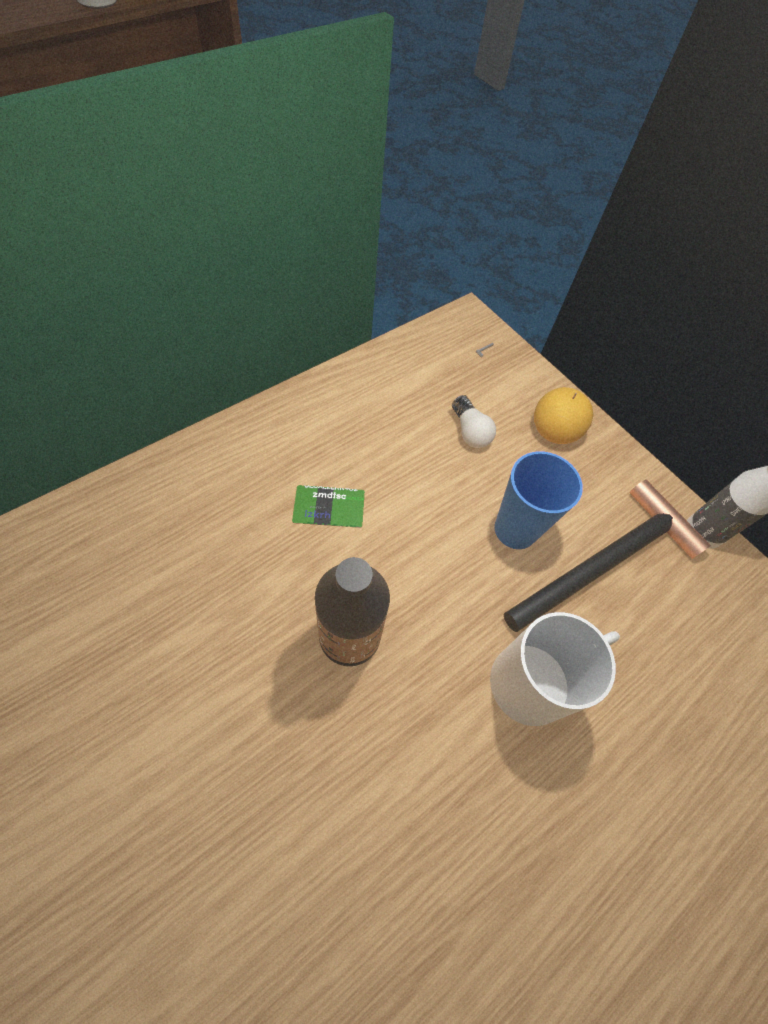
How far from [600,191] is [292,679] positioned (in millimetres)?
2347

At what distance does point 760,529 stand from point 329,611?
954 mm

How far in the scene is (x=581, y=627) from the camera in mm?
511

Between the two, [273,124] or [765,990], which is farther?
[273,124]

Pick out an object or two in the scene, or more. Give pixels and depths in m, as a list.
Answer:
- mug (555,667): 0.588 m
- bulb (474,423): 0.694 m

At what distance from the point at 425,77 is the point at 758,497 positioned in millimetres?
2764

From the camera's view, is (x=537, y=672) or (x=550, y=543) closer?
(x=537, y=672)

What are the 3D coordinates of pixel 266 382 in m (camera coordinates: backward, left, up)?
(-1.149, 0.251, 0.277)

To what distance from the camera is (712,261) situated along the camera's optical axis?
859 millimetres

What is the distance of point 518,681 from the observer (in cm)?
49.5

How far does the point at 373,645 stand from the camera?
0.535 m

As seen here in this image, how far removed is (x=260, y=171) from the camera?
79.4cm

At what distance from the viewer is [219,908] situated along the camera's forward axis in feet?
1.537

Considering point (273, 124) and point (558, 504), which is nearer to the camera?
point (558, 504)

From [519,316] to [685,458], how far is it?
0.869m

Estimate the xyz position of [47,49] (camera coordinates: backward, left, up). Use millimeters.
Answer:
(-1121, 702, 965)

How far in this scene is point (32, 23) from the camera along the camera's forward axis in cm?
96.9

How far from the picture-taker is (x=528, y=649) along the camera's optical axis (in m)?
0.596
